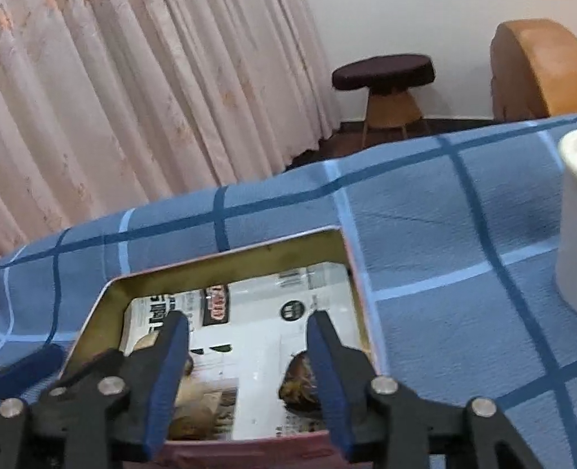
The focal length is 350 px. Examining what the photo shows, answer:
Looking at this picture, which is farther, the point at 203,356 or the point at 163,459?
the point at 203,356

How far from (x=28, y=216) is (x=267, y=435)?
108.9cm

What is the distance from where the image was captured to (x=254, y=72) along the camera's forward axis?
174.3 centimetres

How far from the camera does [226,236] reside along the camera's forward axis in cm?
29.0

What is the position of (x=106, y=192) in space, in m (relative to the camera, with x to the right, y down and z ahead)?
(-0.664, -0.157, 1.140)

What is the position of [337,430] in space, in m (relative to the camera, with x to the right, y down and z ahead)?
(0.013, 0.046, 0.072)

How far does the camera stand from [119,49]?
3.544 feet

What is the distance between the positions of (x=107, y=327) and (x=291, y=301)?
0.152m

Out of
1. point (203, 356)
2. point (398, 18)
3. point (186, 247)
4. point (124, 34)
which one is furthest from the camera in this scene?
point (398, 18)

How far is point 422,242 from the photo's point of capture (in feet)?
0.825

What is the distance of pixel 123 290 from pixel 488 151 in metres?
0.337

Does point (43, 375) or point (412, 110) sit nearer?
point (43, 375)

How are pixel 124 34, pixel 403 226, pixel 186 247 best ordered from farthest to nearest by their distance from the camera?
pixel 124 34
pixel 186 247
pixel 403 226

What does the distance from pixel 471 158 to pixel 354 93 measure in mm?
2329

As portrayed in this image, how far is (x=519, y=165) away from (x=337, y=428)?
0.881 feet

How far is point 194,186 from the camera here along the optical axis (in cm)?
144.5

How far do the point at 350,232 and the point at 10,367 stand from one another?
0.254 m

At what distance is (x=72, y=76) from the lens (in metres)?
0.932

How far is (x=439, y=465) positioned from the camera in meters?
0.131

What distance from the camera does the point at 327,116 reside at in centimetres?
237.8

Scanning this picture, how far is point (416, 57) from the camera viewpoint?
174.4 cm

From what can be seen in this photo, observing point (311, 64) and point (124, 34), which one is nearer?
point (124, 34)

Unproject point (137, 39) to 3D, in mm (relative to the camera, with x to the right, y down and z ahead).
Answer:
(-550, -746, 1066)
